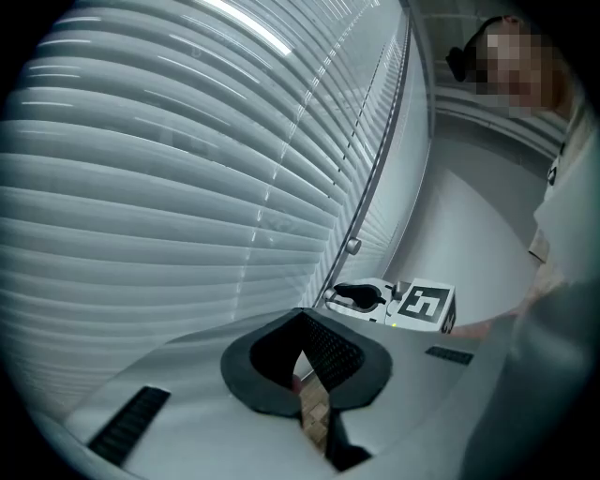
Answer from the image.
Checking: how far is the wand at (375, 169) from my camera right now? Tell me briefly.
The wand at (375, 169) is at a depth of 0.230 m.
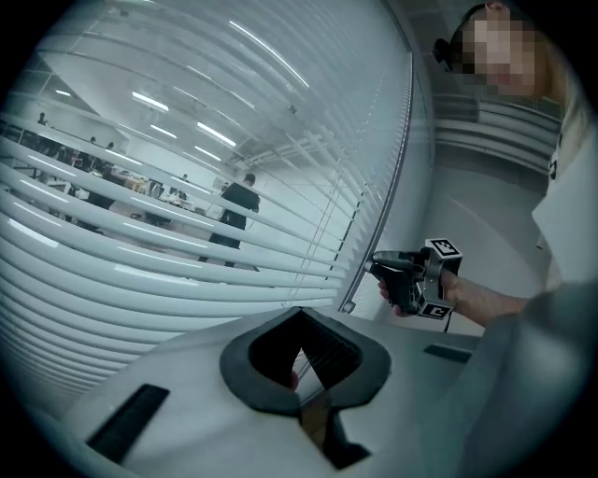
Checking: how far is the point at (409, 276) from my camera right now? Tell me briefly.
The point at (409, 276) is at a depth of 0.224 m.
